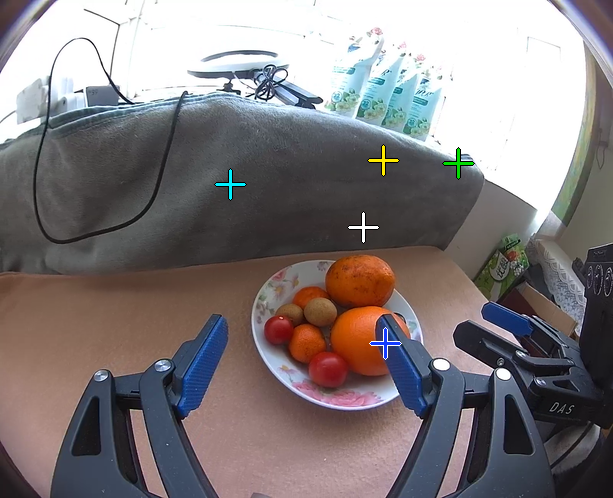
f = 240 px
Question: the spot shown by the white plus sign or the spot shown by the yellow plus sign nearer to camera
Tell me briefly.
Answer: The closer one is the spot shown by the yellow plus sign.

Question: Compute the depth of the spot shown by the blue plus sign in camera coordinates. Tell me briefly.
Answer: Its depth is about 4.0 in.

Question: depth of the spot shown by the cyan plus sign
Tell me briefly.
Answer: The spot shown by the cyan plus sign sits about 7.8 in away.

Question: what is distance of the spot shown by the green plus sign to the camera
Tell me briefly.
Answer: Roughly 11.8 in from the viewpoint.

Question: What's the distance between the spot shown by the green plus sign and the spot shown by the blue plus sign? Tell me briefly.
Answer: Somewhere around 13.7 in.

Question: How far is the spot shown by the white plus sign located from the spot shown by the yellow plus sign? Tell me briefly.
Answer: approx 3.9 in

